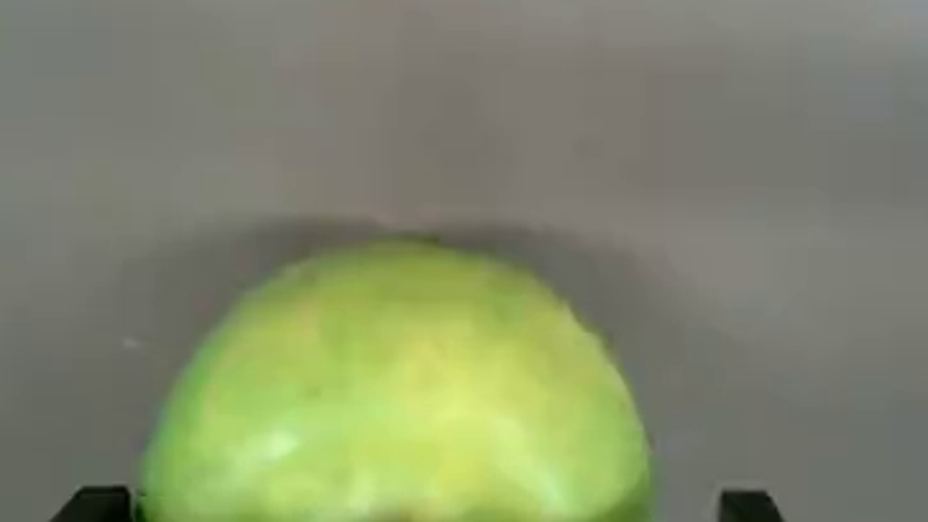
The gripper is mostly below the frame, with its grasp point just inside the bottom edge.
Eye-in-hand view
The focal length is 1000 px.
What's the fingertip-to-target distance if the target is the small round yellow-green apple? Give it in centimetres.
3

